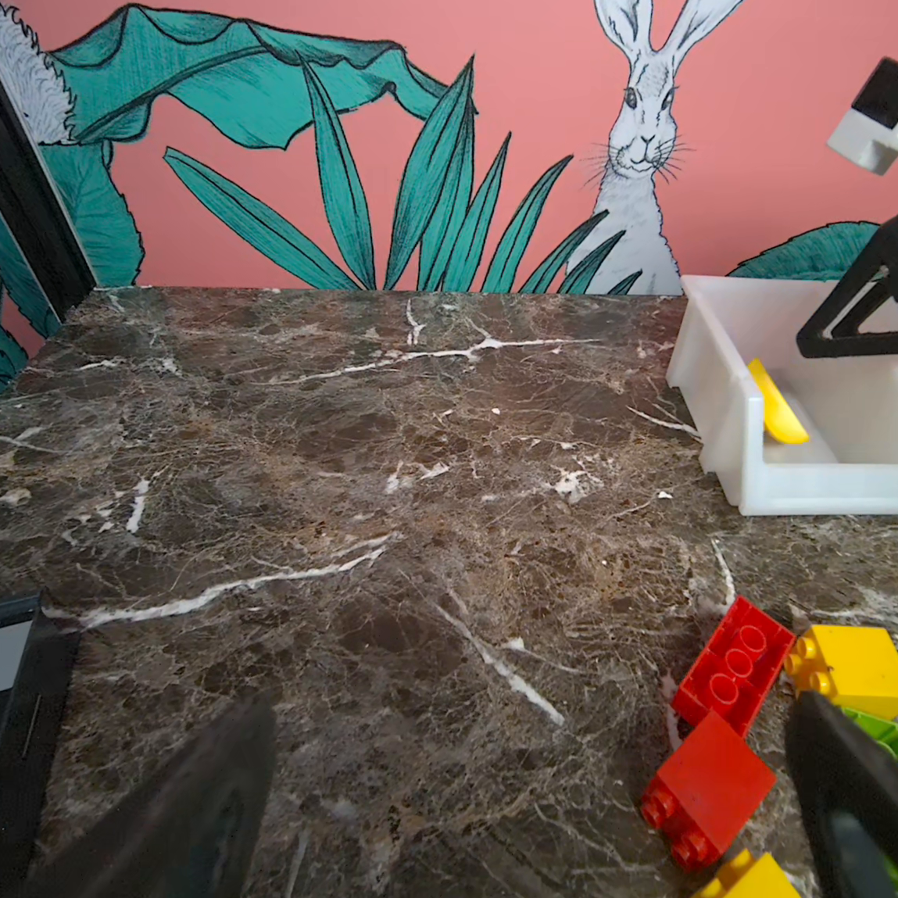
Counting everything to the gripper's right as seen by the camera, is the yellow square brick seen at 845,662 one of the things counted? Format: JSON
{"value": "yes"}
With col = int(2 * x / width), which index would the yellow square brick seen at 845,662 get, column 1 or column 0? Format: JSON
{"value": "column 1"}
